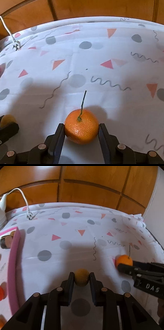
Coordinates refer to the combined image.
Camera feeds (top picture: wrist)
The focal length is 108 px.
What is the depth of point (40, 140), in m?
0.13
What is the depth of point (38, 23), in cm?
33.7
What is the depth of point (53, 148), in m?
0.08
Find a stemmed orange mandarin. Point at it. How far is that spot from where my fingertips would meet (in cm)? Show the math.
Where the fingertips would meet: at (82, 126), depth ~ 12.9 cm
Stemmed orange mandarin: at (81, 128), depth ~ 10.4 cm
Ahead = object depth - fingertip depth = 10.4 - 12.9 = -2.5 cm
Right of the fingertips ~ -0.1 cm
Down from the fingertips ~ -0.5 cm
Distance = sqrt(ahead**2 + right**2 + down**2) = sqrt((-2.5)**2 + (-0.1)**2 + (-0.5)**2) = 2.6 cm
